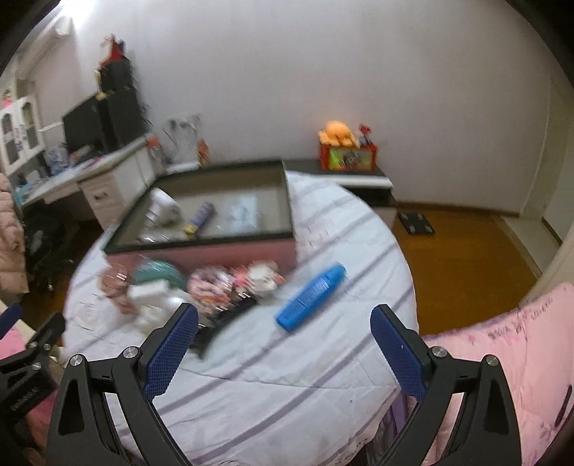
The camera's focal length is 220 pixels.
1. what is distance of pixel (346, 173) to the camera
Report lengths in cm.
Its depth is about 118cm.
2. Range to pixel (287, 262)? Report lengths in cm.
Roughly 27cm from the viewpoint.
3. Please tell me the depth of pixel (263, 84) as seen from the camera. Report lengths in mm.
Somewhere near 1041mm.
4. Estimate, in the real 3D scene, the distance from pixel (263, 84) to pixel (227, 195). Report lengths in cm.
105cm or so.
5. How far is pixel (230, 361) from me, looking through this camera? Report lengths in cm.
It's about 19cm away.
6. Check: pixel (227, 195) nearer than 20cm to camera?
No.
